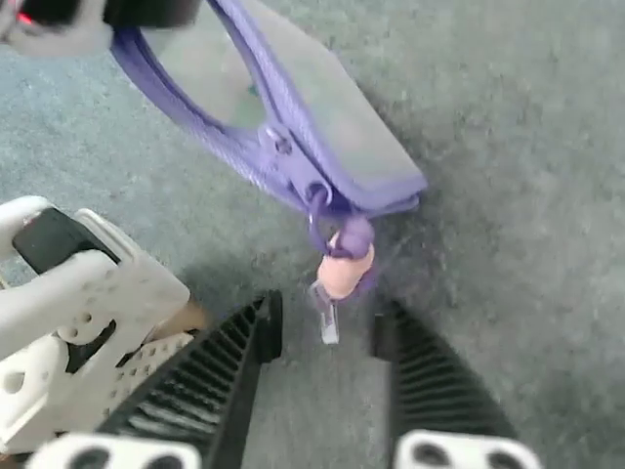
(1) Depth-wise, which is further back, the surface at (x=500, y=110) or the surface at (x=354, y=416)? Reply in plain English.
Solution: The surface at (x=500, y=110) sits farther back.
(2) does the camera sit more than 0.2 m from the surface at (x=385, y=105)
(Y/N)
Solution: Y.
(3) Depth to the surface at (x=503, y=427), please. Reply in plain English.
Solution: Looks like 0.081 m.
(4) 0.1 m: is the surface at (x=529, y=360) farther than that from the camera? (Y/N)
Solution: Y.
(5) How far back from the lens is the surface at (x=353, y=314)? Reply in plain English.
Solution: Roughly 0.292 m from the viewpoint.
(6) Depth to the surface at (x=73, y=88), please. Reply in plain English.
Solution: That's 0.421 m.
